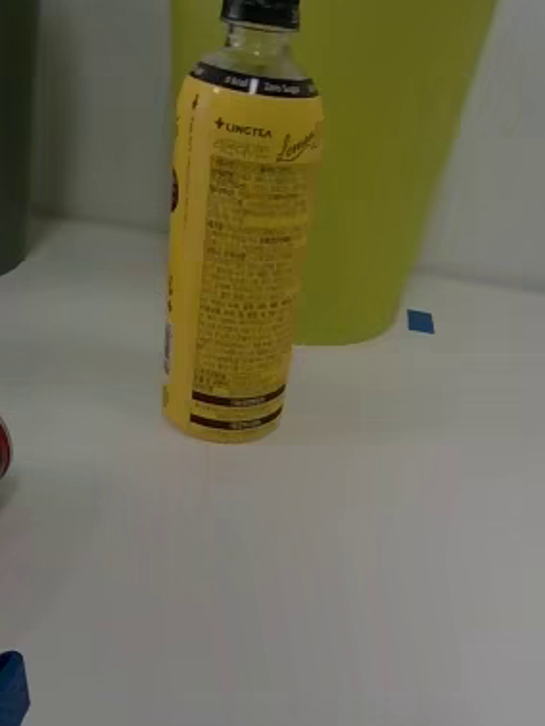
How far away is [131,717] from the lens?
0.232 meters

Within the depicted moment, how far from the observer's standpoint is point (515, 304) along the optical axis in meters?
0.612

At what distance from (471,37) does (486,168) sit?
192 mm

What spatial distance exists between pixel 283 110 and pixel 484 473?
0.670ft

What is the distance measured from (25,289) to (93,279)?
0.157 ft

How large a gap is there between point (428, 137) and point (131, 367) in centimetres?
21.5

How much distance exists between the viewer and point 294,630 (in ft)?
0.896

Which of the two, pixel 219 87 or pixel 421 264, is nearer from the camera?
pixel 219 87

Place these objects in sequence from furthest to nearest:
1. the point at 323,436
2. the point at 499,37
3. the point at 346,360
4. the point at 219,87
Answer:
the point at 499,37 > the point at 346,360 > the point at 323,436 > the point at 219,87

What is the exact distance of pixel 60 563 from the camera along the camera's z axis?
290 mm

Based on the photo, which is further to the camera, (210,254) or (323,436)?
(323,436)

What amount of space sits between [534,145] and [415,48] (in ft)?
0.756

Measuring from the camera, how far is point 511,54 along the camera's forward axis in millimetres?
565

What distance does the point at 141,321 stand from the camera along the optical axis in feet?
1.612

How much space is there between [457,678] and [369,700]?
0.036m

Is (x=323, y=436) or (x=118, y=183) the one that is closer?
(x=323, y=436)

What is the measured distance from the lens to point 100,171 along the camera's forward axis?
0.628 m

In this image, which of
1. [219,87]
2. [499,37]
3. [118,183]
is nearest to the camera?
[219,87]

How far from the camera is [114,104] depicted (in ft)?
1.974

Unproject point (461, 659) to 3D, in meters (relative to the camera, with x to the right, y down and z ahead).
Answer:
(0.071, 0.111, 0.270)

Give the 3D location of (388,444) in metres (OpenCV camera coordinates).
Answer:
(0.062, 0.044, 0.398)

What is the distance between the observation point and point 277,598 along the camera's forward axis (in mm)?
287

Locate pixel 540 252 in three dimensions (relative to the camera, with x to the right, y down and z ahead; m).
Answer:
(0.224, -0.092, 0.635)
